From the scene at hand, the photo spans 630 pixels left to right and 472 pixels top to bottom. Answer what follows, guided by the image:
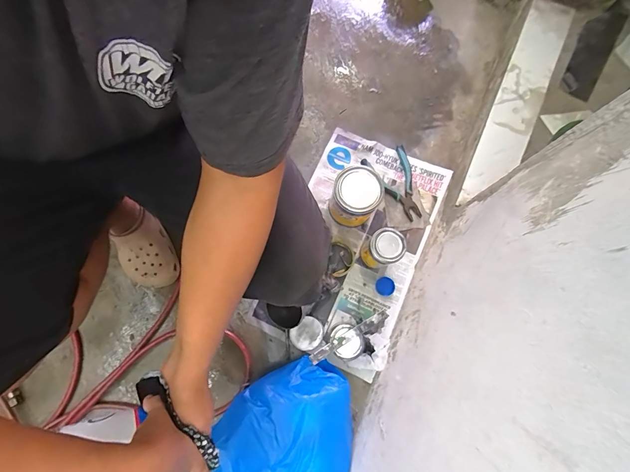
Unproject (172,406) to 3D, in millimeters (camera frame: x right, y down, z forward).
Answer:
(-172, 207, 391)

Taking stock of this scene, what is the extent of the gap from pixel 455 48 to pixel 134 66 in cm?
95.5

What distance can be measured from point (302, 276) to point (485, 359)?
22.9 cm

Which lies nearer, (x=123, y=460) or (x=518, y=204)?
(x=123, y=460)

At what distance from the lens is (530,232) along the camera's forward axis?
14.60 inches

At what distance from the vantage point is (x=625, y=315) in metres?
0.23

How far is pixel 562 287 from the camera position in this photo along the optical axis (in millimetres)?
293

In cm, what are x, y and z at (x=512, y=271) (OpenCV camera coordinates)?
(23.0, 4.2, 37.7)

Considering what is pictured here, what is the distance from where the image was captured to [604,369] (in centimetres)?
22.3

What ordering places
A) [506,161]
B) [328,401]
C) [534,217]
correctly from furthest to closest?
[506,161] > [328,401] > [534,217]

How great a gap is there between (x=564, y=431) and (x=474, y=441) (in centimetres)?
10.5

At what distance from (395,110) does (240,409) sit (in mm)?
792

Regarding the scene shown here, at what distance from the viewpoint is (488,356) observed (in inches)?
13.92

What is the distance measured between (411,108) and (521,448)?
0.80 meters

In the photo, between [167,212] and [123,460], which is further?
[167,212]

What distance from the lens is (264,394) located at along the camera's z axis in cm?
60.4

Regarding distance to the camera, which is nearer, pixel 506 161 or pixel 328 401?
pixel 328 401

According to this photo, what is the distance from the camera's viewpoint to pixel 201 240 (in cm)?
36.4

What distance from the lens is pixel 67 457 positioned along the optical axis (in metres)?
0.26

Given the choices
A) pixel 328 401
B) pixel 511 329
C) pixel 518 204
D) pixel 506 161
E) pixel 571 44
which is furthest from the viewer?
pixel 571 44

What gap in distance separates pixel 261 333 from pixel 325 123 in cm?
56.3

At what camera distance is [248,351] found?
730 millimetres

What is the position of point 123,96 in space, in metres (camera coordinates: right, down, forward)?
(-0.169, -0.123, 0.285)
